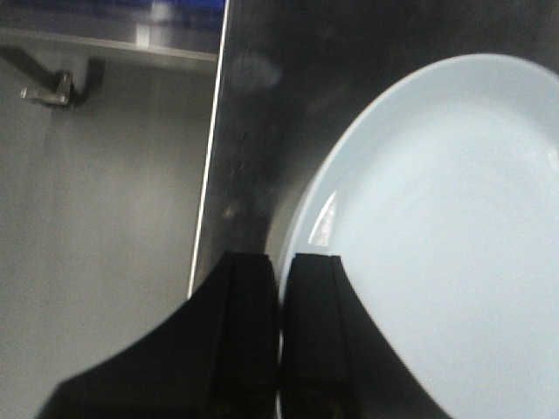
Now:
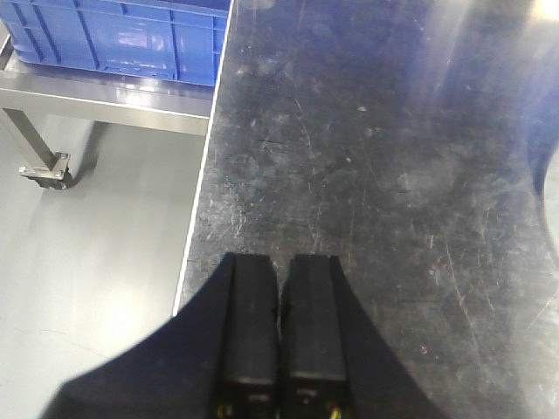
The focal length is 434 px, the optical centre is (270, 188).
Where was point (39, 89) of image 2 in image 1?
[18, 27]
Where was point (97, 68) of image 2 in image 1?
out of view
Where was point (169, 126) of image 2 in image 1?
[172, 67]
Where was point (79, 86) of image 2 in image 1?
[62, 21]
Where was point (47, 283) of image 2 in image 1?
[70, 208]
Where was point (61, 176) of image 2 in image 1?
[66, 99]
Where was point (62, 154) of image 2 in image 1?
[63, 75]
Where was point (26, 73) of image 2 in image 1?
[0, 6]
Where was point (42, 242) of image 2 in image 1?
[59, 166]
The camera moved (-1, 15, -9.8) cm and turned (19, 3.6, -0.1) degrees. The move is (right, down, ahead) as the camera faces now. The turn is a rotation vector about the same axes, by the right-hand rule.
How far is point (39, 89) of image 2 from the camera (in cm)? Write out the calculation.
Match in image 1: (18, 27)
Lens distortion: small
Corrected for the turn = (18, 27) rotated by (-19, -3.6, 0.1) degrees = (-2, 174)
Parallax in y = 174 - 89 = 85 px
Pixels from centre = 174 - 188 = -14 px
Depth = (focal length · move down - pixels from centre · move ahead) / parallax = (434 · 15 - (-14) · (-9.8)) / 85 = (6510 - 137.2) / 85 = 6372.8 / 85 = 75.0 cm
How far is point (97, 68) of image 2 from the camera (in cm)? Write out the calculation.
Match in image 1: out of view, so can't triangulate
Depth ≈ 76.9 cm
